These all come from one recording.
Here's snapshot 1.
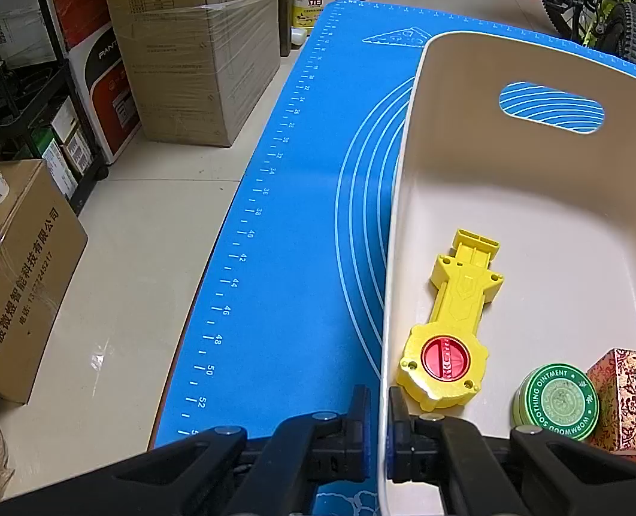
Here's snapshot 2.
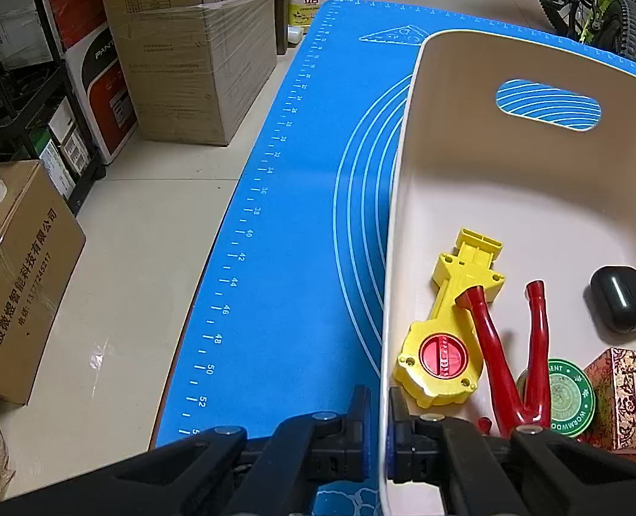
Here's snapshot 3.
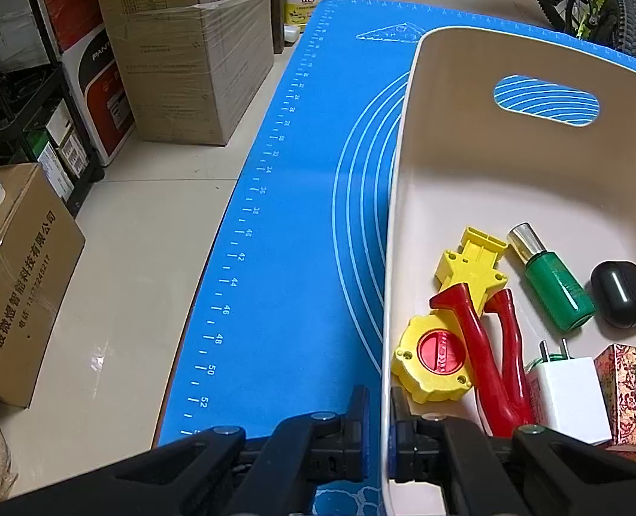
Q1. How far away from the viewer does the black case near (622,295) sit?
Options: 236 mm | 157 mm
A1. 236 mm

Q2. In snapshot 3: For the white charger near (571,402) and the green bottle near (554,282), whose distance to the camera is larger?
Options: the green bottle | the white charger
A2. the green bottle

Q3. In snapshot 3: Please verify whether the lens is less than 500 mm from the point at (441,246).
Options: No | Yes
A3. Yes

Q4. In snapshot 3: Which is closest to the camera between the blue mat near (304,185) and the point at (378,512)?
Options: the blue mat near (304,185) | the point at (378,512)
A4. the point at (378,512)

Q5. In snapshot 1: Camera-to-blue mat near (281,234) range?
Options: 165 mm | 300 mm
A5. 300 mm

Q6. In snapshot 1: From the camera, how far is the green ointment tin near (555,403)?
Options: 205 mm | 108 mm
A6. 205 mm

